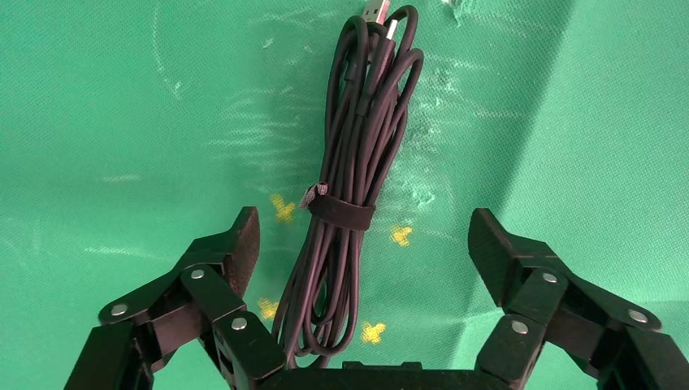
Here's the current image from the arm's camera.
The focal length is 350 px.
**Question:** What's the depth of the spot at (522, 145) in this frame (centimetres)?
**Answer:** Close to 17.4 cm.

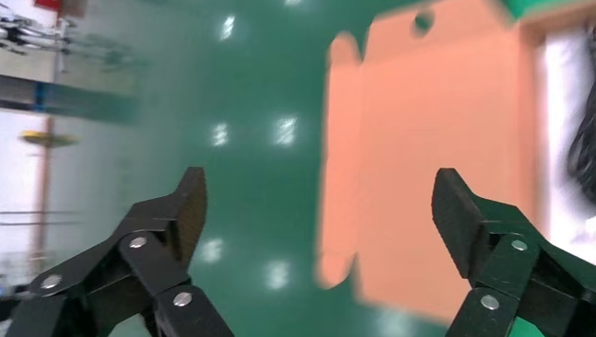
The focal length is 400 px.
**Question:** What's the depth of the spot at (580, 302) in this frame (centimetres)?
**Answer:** Close to 9.6 cm.

